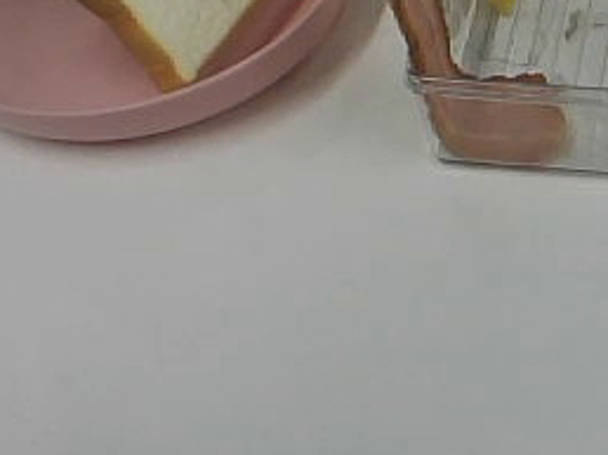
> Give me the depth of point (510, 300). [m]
0.429 m
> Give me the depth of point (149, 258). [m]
0.475 m
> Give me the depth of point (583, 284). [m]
0.428 m
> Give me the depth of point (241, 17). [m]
0.541 m
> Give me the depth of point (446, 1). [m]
0.505 m
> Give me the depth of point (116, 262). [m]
0.477 m
